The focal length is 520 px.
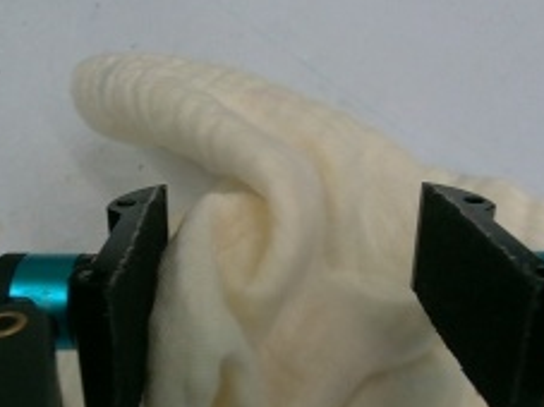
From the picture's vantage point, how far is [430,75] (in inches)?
8.20

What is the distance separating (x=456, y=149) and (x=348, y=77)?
0.05 meters

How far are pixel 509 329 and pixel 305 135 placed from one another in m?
0.10

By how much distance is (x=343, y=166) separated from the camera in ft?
0.53

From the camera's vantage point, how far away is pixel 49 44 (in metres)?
0.24

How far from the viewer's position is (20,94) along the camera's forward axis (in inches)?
8.79

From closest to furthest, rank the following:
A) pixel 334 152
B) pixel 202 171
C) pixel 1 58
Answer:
pixel 334 152 < pixel 202 171 < pixel 1 58

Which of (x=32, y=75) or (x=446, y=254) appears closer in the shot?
(x=446, y=254)

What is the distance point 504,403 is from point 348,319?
50 millimetres

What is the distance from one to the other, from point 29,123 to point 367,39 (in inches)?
5.78

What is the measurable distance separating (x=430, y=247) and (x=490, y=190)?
84 mm

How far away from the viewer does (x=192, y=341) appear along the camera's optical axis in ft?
0.31

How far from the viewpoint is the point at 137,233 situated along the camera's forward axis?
3.42 inches

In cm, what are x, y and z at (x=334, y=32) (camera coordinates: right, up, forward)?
(2.6, 7.3, 22.5)

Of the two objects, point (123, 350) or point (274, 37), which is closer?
point (123, 350)

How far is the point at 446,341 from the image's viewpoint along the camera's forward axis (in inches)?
3.71

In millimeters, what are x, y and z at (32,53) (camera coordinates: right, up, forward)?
(-112, 70, 236)

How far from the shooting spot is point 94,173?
0.650 feet

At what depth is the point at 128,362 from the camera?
0.256ft

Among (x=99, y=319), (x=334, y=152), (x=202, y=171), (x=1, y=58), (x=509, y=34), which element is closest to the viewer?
(x=99, y=319)

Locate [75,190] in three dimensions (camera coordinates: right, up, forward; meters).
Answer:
(-0.075, 0.005, 0.195)

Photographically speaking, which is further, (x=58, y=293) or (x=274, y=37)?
(x=274, y=37)
